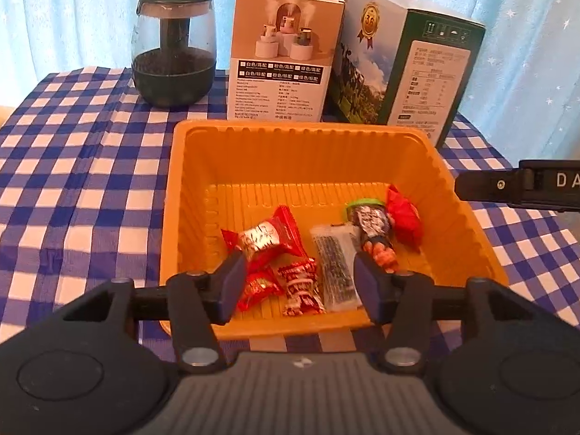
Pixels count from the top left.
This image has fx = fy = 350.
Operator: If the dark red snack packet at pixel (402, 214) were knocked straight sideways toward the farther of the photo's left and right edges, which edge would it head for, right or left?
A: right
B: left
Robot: B: left
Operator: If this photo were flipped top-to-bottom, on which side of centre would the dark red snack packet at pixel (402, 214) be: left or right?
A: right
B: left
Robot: A: right
